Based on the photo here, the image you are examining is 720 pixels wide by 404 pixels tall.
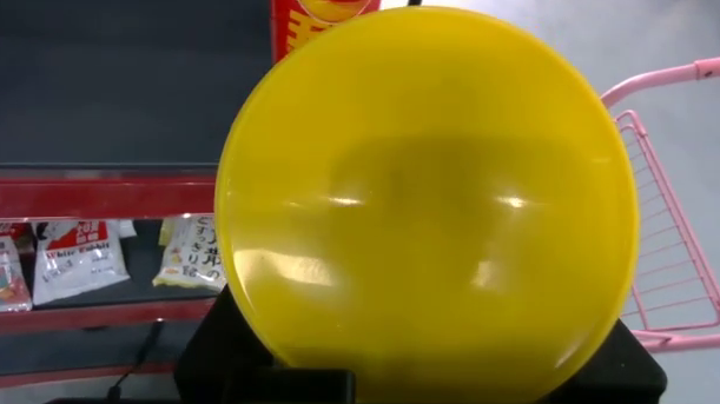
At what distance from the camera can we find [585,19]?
216.7 cm

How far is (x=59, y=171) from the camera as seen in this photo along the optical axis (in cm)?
29.0

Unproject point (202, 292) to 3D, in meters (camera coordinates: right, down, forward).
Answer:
(-0.275, 0.159, 0.671)

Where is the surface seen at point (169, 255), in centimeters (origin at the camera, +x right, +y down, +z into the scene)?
(-32.9, 9.2, 66.6)

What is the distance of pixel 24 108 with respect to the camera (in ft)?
1.032

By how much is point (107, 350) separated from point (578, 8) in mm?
2703

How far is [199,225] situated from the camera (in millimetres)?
695

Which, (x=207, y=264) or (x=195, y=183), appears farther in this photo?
(x=207, y=264)

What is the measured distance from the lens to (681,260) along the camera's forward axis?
4.982 feet

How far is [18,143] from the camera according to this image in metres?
0.298

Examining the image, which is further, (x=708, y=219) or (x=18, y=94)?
(x=708, y=219)

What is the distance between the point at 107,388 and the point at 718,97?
9.691ft

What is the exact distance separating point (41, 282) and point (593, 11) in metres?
2.742

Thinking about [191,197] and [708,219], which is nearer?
[191,197]

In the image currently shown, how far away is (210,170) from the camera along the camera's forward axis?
1.020 ft

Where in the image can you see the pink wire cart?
(679,217)

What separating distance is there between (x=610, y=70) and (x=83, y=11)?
7.698 feet

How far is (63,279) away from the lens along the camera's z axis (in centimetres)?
63.1
